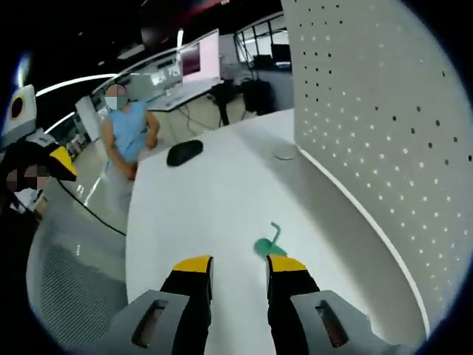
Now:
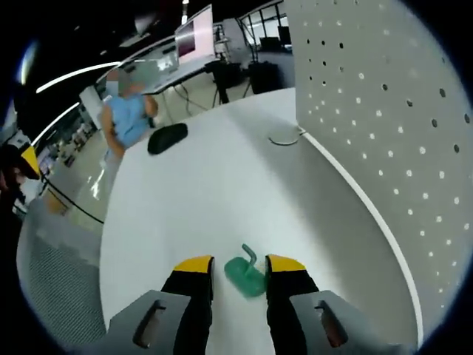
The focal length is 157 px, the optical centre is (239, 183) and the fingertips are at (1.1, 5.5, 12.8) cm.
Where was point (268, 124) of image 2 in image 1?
[271, 143]
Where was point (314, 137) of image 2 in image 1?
[309, 153]
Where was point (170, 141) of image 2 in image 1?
[188, 155]
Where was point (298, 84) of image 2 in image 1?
[296, 105]
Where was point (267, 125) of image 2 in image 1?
[271, 143]
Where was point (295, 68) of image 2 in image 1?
[295, 89]
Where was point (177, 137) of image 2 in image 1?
[194, 152]
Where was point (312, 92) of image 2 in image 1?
[308, 109]
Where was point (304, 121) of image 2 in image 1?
[301, 139]
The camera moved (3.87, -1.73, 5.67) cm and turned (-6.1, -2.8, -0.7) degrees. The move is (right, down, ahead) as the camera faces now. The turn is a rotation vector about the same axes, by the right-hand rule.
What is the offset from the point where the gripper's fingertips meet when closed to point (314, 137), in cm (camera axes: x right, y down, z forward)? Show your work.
Same point in image 1: (309, 153)
Lens distortion: too large to triangulate
Depth by eye ≈ 20.8 cm
Right of the camera ≈ 11.2 cm
Down from the camera ≈ -6.9 cm
Offset = (right, down, depth) - fingertips = (11.2, -6.9, 20.8) - (1.1, 5.5, 12.8) = (10.1, -12.4, 8.0) cm
Would the fingertips close on that exact spot? no
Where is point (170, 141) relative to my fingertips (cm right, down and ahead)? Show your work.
Same point in image 1: (188, 155)
Lens distortion: too large to triangulate
Depth by eye ≈ 29.5 cm
Right of the camera ≈ -14.3 cm
Down from the camera ≈ -8.6 cm
Offset = (right, down, depth) - fingertips = (-14.3, -8.6, 29.5) - (1.1, 5.5, 12.8) = (-15.4, -14.1, 16.7) cm
Would the fingertips close on that exact spot? no
